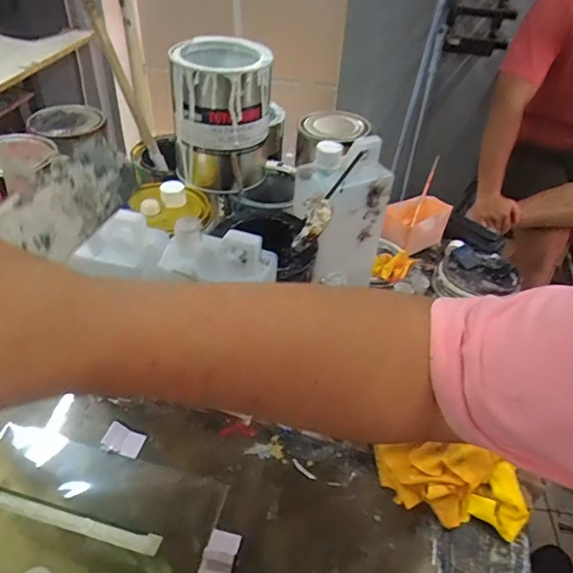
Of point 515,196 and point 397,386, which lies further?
point 515,196

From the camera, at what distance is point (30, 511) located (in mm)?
447

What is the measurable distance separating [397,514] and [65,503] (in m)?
0.311

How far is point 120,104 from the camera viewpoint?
2.026 m

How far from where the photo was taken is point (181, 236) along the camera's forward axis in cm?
41.0

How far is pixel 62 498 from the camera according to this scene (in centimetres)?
45.8

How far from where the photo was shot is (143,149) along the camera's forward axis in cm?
64.3

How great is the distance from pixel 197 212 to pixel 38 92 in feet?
4.813

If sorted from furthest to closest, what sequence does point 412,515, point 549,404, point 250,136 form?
1. point 250,136
2. point 412,515
3. point 549,404

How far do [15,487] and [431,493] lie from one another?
0.391 m

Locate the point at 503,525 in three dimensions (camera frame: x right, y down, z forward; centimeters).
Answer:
(20.2, 22.3, 45.9)

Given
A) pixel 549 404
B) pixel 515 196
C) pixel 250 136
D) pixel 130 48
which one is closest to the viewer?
pixel 549 404

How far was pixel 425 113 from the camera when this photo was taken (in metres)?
1.838

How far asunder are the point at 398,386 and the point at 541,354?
0.238ft

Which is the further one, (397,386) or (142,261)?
(142,261)

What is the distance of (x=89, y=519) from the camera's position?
0.445m

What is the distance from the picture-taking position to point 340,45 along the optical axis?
6.006 ft

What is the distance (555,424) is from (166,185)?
1.397ft

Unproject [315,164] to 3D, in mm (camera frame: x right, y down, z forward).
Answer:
(30, -126, 506)

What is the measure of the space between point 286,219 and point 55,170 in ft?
1.040

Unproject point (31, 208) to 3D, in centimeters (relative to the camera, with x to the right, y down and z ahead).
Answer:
(-12.3, -3.8, 23.6)

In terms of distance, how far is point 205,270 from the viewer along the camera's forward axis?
1.343 ft

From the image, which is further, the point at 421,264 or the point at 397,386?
the point at 421,264
